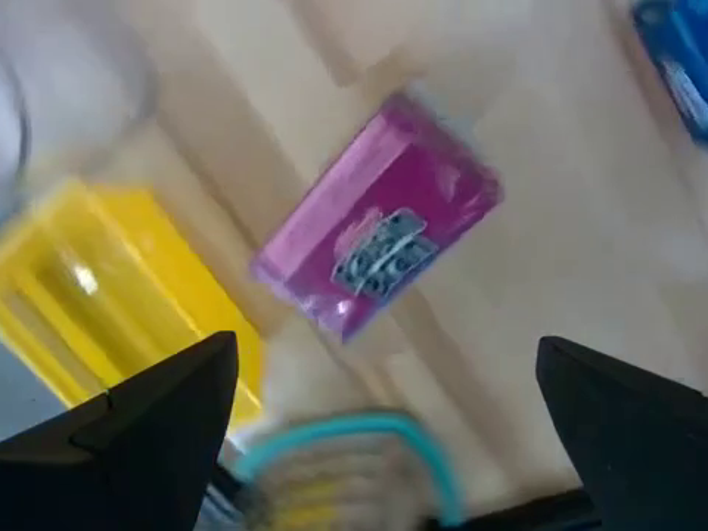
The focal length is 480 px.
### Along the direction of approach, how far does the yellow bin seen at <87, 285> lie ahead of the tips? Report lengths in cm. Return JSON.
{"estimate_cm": 18.9}

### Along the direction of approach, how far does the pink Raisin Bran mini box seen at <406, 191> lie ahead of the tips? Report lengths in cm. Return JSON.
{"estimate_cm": 3.2}

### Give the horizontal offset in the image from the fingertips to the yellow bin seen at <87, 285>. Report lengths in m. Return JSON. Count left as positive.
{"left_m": 0.178}

